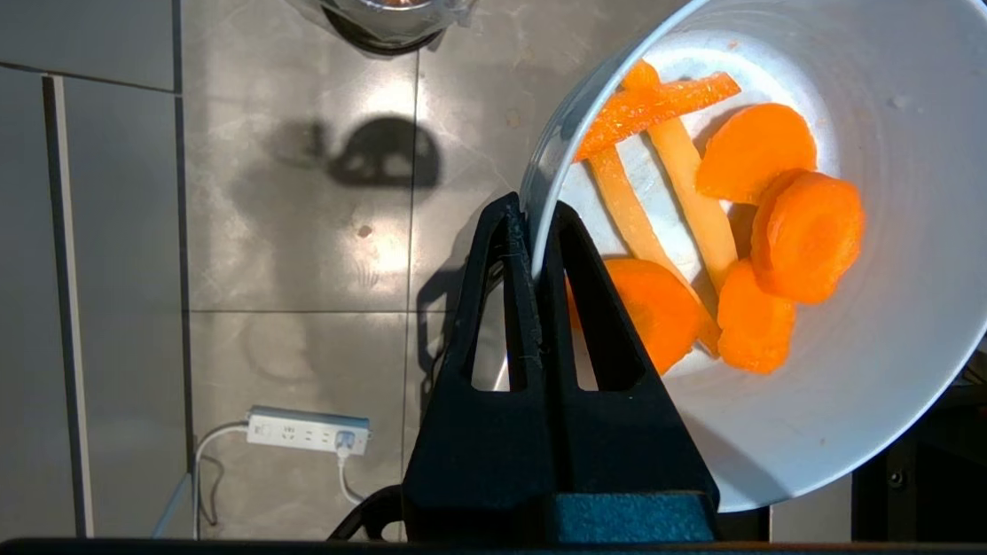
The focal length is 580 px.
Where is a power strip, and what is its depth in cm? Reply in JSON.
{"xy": [283, 427], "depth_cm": 100.7}
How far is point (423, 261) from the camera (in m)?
1.026
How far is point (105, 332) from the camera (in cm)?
61.5
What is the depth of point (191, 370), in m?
0.987
